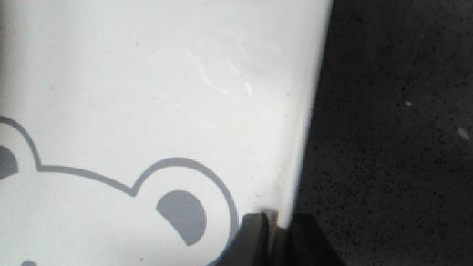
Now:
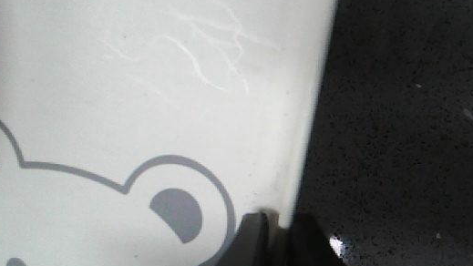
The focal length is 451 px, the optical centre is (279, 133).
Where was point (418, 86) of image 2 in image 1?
[408, 103]
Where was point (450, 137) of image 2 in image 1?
[444, 159]
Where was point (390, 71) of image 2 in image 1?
[377, 87]
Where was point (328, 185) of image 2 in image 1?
[311, 214]
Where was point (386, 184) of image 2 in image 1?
[375, 213]
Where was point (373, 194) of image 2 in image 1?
[361, 224]
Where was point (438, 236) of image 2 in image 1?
out of view
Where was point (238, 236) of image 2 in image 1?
on the gripper
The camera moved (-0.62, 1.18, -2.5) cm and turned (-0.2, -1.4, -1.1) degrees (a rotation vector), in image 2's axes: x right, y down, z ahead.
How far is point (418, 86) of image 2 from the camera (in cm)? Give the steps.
Match in image 1: (408, 103)
Lens distortion: small
Corrected for the turn = (408, 103) rotated by (0.2, 1.4, 1.1) degrees = (421, 104)
Disparity in y = 104 - 86 = 18 px
Pixels from centre = 104 - 133 = -29 px
Depth = (focal length * move down - pixels from centre * move ahead) / disparity = (451 * 1.18 - (-29) * (-2.5)) / 18 = (532.18 - 72.5) / 18 = 459.68 / 18 = 25.5 cm
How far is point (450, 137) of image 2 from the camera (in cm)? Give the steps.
Match in image 1: (444, 159)
Lens distortion: small
Corrected for the turn = (444, 159) rotated by (0.2, 1.4, 1.1) degrees = (456, 161)
Disparity in y = 161 - 137 = 24 px
Pixels from centre = 161 - 133 = 28 px
Depth = (focal length * move down - pixels from centre * move ahead) / disparity = (451 * 1.18 - 28 * (-2.5)) / 24 = (532.18 - (-70)) / 24 = 602.18 / 24 = 25.1 cm
